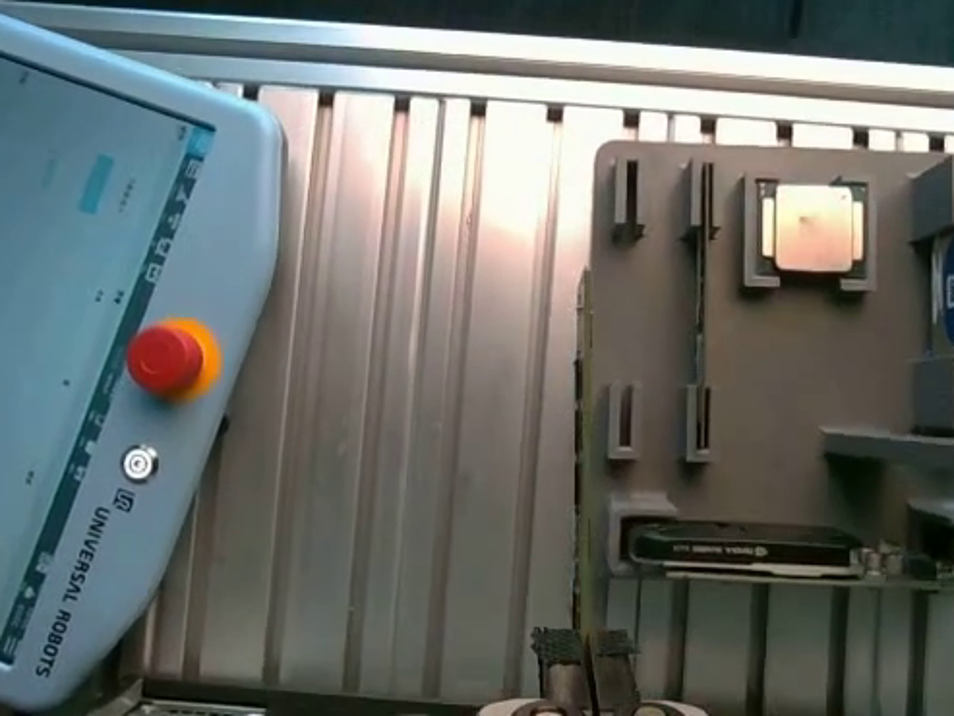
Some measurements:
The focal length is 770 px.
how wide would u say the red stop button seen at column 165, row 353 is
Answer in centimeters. 3.1 cm.
